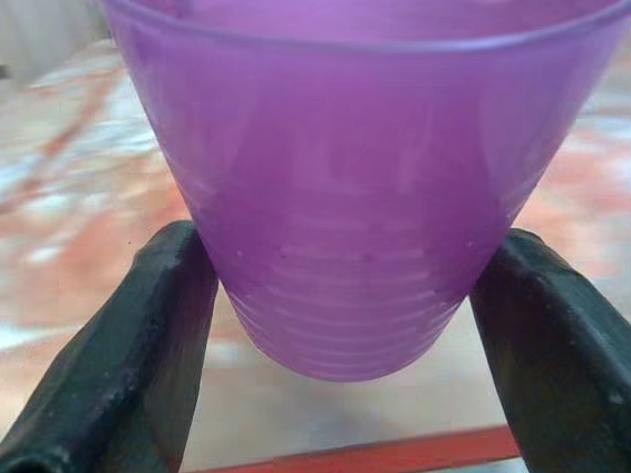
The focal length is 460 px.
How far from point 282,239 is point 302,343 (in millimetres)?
32

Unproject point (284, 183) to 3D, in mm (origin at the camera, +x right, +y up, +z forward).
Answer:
(-4, 7, 54)

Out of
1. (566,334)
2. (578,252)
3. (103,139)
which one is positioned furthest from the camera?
(103,139)

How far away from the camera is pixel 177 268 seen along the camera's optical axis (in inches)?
2.92

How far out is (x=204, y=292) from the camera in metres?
0.08

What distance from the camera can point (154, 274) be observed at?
71mm

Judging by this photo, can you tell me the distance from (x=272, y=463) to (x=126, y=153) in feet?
0.87

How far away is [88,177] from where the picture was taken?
0.979 ft

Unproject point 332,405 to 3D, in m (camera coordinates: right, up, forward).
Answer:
(0.005, -0.051, 0.140)

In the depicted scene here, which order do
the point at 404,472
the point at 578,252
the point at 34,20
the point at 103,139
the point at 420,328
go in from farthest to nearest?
the point at 34,20 > the point at 103,139 > the point at 578,252 > the point at 404,472 > the point at 420,328

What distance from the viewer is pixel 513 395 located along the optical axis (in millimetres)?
75

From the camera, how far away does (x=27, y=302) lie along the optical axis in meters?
0.20

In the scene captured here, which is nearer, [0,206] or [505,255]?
[505,255]

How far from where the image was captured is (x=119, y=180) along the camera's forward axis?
289 mm

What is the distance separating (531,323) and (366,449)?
0.08 m

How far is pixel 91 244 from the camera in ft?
0.76

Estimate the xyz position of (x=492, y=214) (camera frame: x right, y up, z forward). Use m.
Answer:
(0.024, 0.003, 0.062)

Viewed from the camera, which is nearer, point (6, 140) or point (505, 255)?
point (505, 255)

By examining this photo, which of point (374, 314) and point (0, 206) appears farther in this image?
point (0, 206)

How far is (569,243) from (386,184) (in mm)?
172

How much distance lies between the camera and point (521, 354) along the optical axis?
0.237ft

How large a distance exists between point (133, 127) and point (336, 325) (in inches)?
13.74
